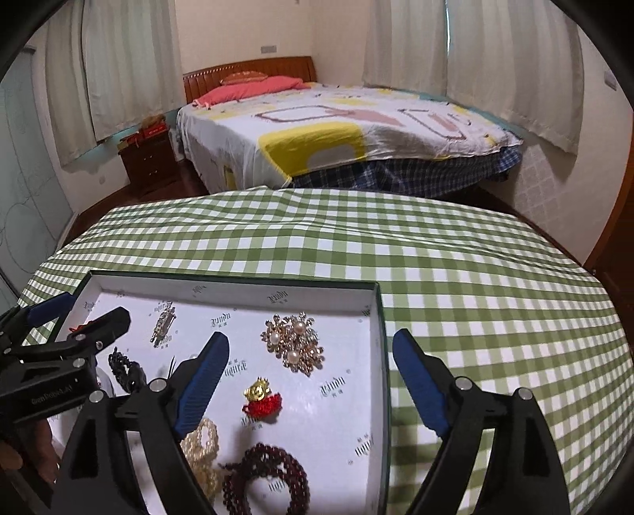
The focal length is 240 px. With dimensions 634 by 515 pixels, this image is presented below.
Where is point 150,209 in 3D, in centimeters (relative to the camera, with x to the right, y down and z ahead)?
(-33.6, -13.3, 42.6)

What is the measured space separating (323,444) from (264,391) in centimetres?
5.4

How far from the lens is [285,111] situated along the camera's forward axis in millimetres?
584

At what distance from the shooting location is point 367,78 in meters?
1.48

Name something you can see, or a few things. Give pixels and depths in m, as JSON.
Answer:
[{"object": "bench cloth", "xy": [495, 301], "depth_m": 0.189}]

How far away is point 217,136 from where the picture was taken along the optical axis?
560 mm

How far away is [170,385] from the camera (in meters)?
0.07

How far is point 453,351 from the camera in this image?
0.535ft

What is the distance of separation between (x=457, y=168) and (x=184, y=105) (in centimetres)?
219.2

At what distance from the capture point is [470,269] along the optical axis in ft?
0.71

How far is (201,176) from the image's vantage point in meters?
1.18

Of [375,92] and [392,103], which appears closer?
[392,103]

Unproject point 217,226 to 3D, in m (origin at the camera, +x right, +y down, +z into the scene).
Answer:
(-0.116, -0.058, 0.289)

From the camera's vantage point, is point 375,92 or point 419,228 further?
point 375,92

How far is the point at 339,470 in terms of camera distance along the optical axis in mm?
112

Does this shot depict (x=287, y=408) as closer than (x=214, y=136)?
Yes

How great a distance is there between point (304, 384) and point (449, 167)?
786mm

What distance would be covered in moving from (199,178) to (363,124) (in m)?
1.70
